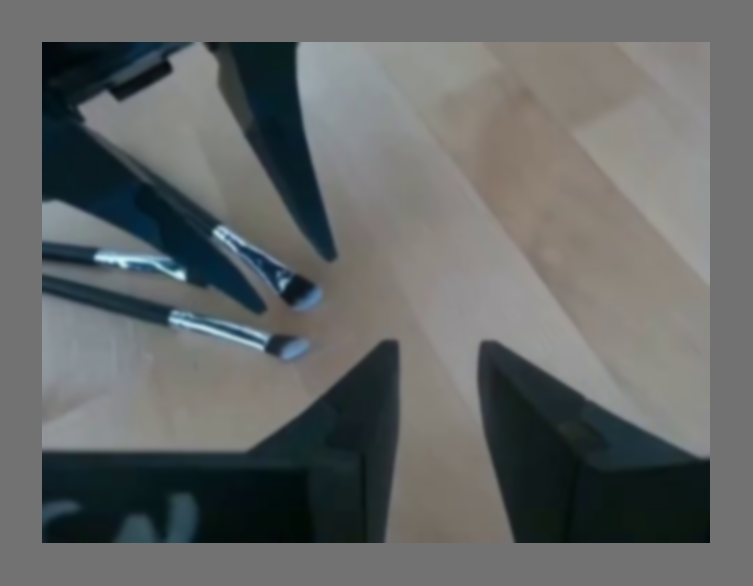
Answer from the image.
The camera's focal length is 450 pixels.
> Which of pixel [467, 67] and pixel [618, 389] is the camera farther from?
pixel [467, 67]
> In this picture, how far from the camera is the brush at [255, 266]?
18.5 centimetres
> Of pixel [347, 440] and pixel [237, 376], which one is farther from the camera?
pixel [237, 376]
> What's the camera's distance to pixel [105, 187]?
12.5 centimetres
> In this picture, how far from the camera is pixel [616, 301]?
15.7 centimetres
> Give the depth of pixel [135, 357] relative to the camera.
18.0 centimetres
